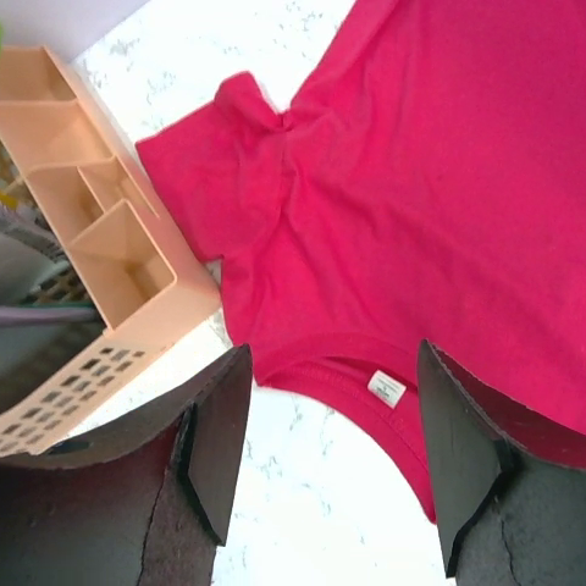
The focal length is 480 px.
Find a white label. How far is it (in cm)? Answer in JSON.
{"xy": [383, 385], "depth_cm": 36.4}
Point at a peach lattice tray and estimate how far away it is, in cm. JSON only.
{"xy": [84, 167], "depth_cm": 41.6}
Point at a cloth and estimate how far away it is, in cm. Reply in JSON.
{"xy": [486, 180], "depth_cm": 39.8}
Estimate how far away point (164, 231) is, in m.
0.392
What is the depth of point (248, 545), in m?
0.385
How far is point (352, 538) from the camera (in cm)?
37.0
